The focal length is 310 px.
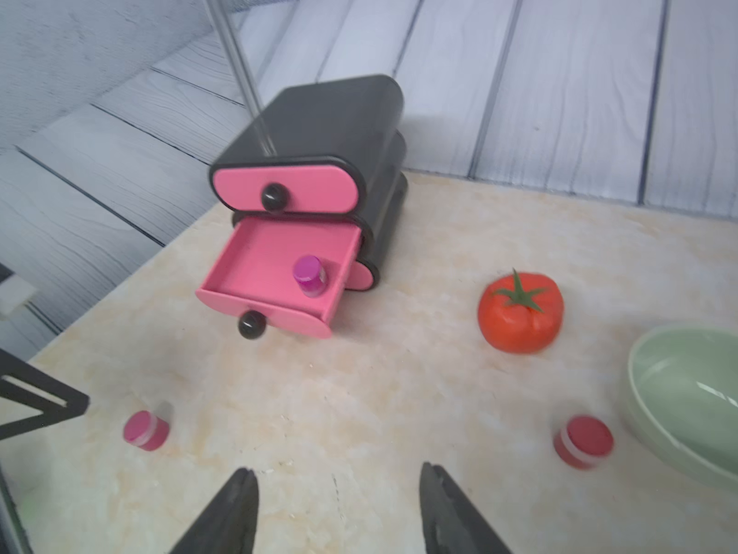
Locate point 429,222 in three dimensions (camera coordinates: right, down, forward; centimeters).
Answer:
(8.9, -7.5, 48.4)

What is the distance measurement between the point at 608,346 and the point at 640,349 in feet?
0.224

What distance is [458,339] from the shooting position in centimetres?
35.5

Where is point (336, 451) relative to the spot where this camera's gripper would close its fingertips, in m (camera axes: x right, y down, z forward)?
(-0.024, 0.104, 0.202)

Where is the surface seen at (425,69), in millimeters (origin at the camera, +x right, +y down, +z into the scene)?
(85, -296, 503)

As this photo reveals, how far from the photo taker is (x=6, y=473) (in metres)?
0.317

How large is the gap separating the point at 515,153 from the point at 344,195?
1.068 ft

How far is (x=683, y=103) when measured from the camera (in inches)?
15.25

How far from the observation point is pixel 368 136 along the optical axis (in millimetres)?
329

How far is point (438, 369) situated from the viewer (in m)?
0.335

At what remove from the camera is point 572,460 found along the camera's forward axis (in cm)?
26.0

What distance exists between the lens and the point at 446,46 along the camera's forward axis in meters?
0.475

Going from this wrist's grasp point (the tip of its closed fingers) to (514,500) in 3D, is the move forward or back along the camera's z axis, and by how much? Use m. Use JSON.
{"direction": "forward", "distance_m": 0.164}

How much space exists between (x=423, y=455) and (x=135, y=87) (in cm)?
70.9

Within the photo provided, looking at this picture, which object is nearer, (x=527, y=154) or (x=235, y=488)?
(x=235, y=488)

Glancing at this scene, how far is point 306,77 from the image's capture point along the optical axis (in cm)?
62.4

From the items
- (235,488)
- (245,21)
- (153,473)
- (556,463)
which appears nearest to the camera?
(235,488)

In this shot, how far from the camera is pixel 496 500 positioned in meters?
0.258

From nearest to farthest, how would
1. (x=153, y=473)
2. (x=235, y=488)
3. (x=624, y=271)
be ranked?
(x=235, y=488) < (x=153, y=473) < (x=624, y=271)

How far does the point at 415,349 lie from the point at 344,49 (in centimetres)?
49.4

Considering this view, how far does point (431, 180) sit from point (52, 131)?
2.022 ft

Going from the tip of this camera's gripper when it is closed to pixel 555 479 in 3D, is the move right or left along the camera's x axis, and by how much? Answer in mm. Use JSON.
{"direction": "right", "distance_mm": 161}

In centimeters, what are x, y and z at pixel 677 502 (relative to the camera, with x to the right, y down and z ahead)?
(23.1, 15.8, 24.7)

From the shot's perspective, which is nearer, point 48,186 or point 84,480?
point 84,480

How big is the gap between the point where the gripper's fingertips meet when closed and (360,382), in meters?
0.250

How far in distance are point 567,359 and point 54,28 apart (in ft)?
2.621

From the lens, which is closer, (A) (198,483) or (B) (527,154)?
(A) (198,483)
